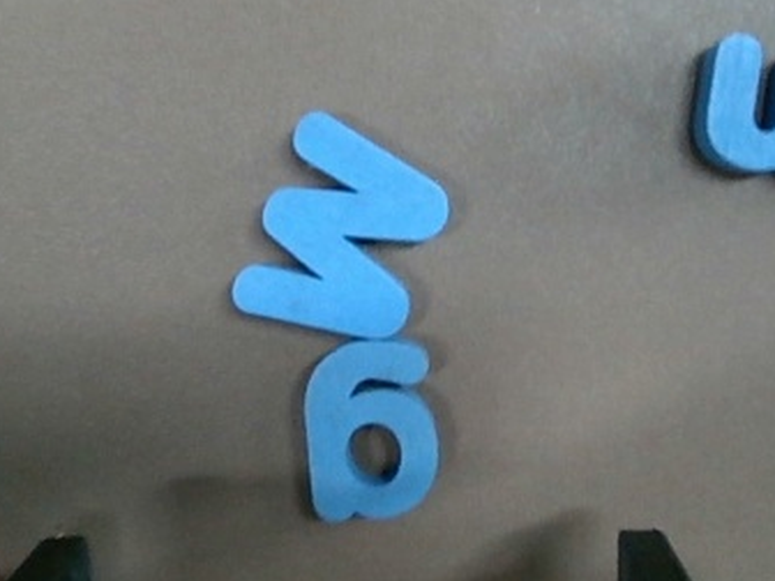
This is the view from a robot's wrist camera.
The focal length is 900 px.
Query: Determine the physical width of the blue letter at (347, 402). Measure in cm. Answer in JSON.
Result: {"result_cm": 2.3}
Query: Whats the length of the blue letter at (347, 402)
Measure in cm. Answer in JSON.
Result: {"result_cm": 3.3}
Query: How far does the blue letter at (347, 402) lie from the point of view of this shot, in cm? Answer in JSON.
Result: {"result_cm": 16.4}
